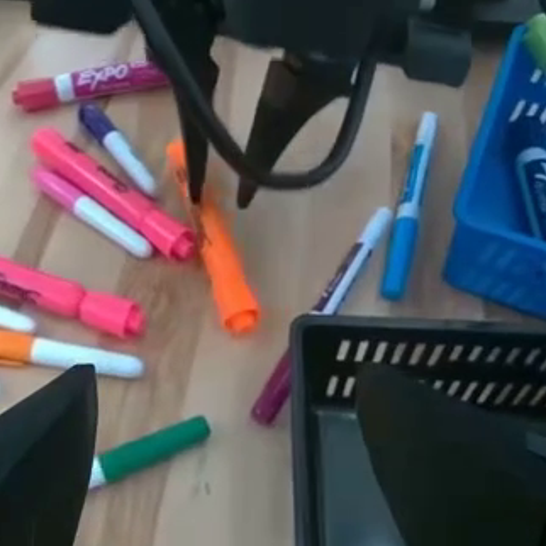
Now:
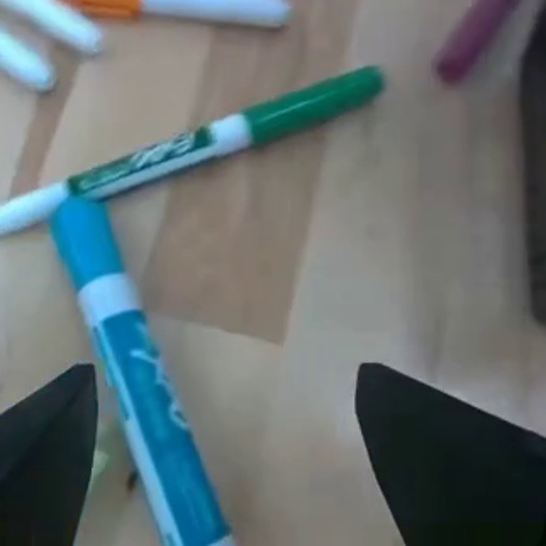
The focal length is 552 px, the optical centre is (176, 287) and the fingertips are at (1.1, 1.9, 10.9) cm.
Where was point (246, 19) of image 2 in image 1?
[111, 371]
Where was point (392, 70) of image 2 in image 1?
[218, 417]
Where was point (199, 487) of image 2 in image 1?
out of view
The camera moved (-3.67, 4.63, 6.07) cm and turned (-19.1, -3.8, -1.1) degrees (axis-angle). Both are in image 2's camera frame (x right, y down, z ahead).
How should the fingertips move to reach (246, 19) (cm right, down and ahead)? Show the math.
In image 1: (111, 371)
Lens distortion: small
With the camera's turn undone = (111, 371) rotated by (19.1, 3.8, 1.1) degrees = (148, 184)
Shift in y = 184 − 19 = 165 px
Pixels from centre = 184 − 287 = -103 px
Depth = (focal length × move down − pixels from centre × move ahead) / shift = (552 × 4.63 − (-103) × 6.07) / 165 = (2555.76 − (-625.21)) / 165 = 3180.97 / 165 = 19.3 cm
Right of the camera = (x − centre x) × depth / focal length = (246 − 176) × 19.3 / 552 = 2.4 cm
Down from the camera = (y − centre y) × depth / focal length = (19 − 287) × 19.3 / 552 = -9.4 cm
Offset = (right, down, depth) − fingertips = (2.4, -9.4, 19.3) − (1.1, 1.9, 10.9) = (1.3, -11.3, 8.4) cm
Between the fingers? no
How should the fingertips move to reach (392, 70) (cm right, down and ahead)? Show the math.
In image 1: (218, 417)
Lens distortion: small
With the camera's turn undone = (218, 417) rotated by (19.1, 3.8, 1.1) degrees = (253, 232)
Shift in y = 232 − 70 = 162 px
Pixels from centre = 232 − 287 = -55 px
Depth = (focal length × move down − pixels from centre × move ahead) / shift = (552 × 4.63 − (-55) × 6.07) / 162 = (2555.76 − (-333.85)) / 162 = 2889.61 / 162 = 17.8 cm
Right of the camera ≈ 7.1 cm
Down from the camera ≈ -7.1 cm
Offset = (right, down, depth) − fingertips = (7.1, -7.1, 17.8) − (1.1, 1.9, 10.9) = (6.0, -9.0, 6.9) cm
Between the fingers? no
